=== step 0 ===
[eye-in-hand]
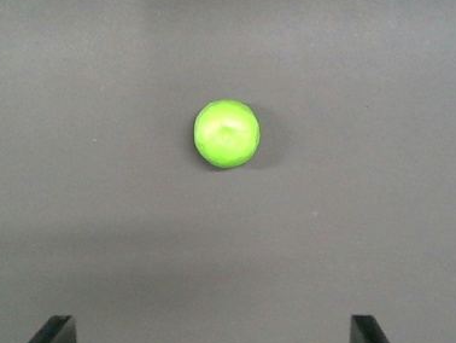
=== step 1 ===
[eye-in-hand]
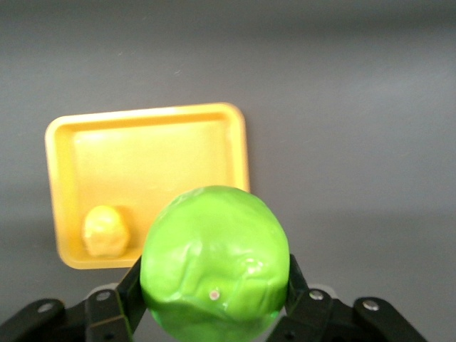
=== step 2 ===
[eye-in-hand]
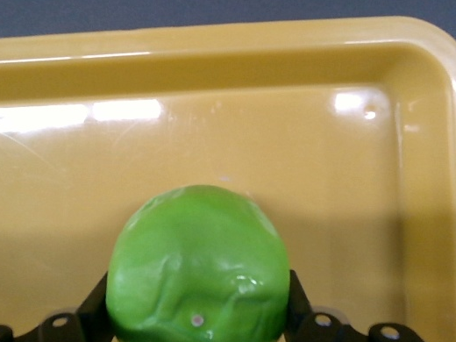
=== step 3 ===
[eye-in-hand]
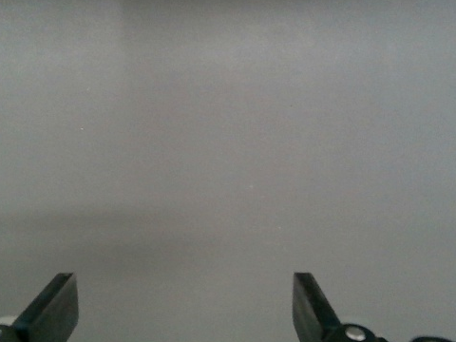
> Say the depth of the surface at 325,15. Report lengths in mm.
581
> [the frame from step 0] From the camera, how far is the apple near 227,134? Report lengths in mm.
513
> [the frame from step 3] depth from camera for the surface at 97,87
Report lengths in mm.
571
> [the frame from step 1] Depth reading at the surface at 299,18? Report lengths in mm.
460
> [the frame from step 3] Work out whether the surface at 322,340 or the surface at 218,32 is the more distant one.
surface at 218,32
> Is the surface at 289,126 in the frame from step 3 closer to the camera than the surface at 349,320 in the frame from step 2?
No
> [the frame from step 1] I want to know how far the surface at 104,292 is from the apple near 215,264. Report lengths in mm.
48
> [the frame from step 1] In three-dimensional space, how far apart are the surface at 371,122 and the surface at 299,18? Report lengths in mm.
215
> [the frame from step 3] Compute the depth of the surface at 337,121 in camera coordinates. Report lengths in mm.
615
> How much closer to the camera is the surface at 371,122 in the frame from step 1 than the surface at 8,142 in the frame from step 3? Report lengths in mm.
108
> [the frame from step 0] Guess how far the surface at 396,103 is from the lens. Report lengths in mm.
571
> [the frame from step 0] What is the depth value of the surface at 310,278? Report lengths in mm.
612
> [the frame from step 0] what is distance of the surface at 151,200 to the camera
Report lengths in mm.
602
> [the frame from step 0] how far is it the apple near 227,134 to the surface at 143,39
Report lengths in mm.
167
